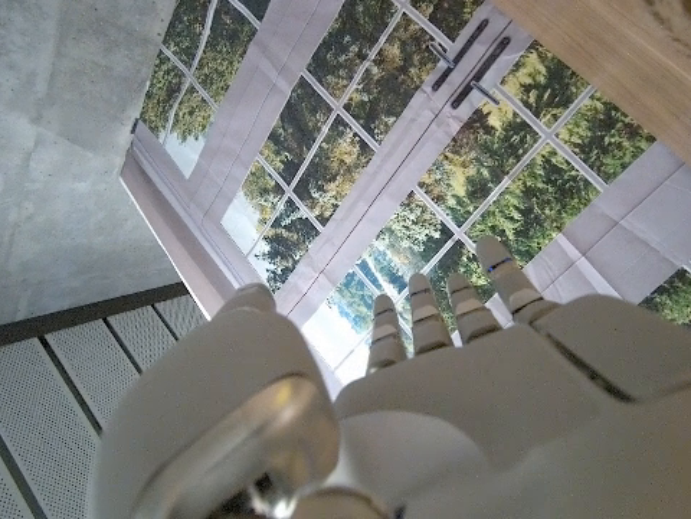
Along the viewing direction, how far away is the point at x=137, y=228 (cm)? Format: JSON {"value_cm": 135.9}
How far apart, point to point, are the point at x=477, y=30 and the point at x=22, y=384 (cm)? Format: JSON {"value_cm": 158.5}
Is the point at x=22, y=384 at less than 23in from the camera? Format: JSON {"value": false}
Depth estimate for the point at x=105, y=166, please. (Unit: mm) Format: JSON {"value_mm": 1100}
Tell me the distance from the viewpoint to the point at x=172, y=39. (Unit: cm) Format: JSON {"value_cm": 86.5}
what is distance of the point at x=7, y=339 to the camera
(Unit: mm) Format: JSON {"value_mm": 1213}
